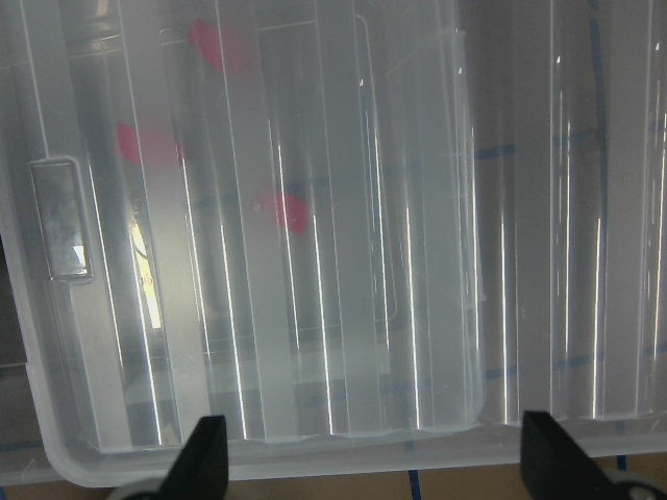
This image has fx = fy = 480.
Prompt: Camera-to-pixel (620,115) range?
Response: Depth: 0.49 m.

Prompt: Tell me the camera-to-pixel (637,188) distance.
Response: That's 0.50 m.

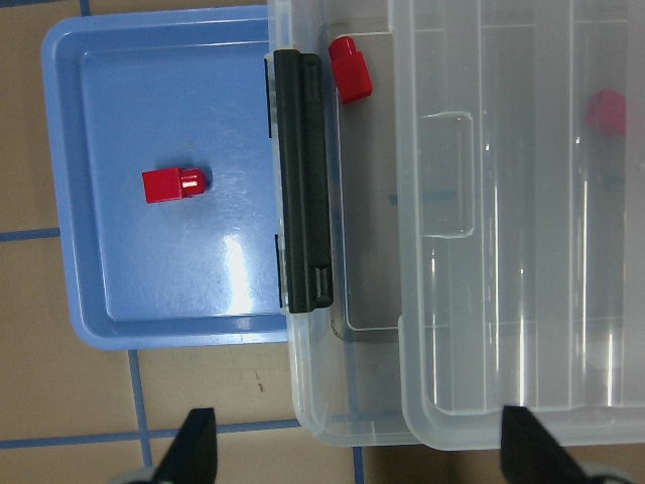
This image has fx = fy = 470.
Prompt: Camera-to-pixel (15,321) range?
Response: Depth: 0.51 m.

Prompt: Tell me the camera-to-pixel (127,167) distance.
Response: That's 0.49 m.

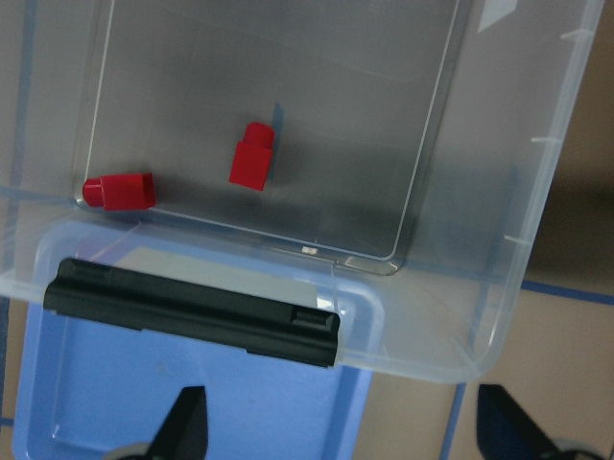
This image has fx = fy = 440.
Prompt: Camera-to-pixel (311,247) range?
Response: Depth: 0.44 m.

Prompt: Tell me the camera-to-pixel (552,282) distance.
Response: That's 0.45 m.

